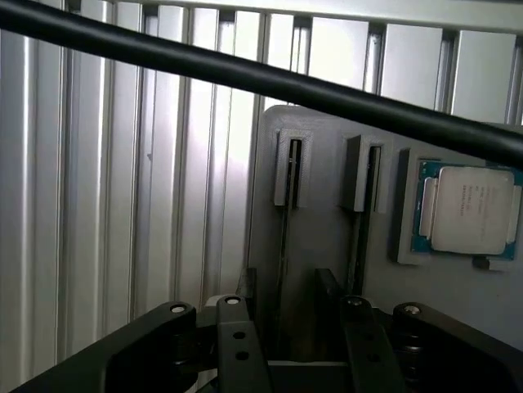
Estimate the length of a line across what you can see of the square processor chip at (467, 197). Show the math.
Physical span ≈ 4.3 cm
Opposite edges: (462, 253), (471, 166)
Span in the image = √((471 - 462)² + (253 - 166)²) = 87 px
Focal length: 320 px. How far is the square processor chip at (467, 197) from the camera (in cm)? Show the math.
Depth = focal length · physical span / span in the image = 320 · 4.3 / 87 = 15.8 cm
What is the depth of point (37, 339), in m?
0.180
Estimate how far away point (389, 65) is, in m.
0.170
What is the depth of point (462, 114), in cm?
17.2
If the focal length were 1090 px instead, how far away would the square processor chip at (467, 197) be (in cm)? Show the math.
Depth = focal length · physical span / span in the image = 1090 · 4.3 / 87 = 53.9 cm
